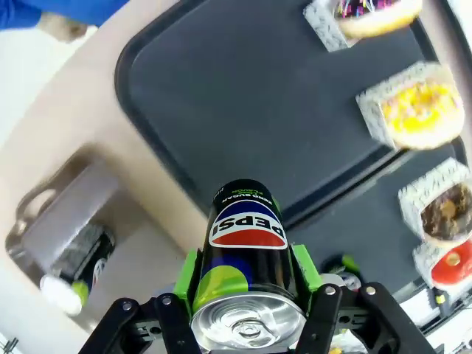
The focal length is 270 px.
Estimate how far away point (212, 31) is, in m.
0.232
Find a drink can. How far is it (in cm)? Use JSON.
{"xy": [247, 259], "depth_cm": 10.9}
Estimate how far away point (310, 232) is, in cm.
33.1
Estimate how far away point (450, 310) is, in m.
0.641
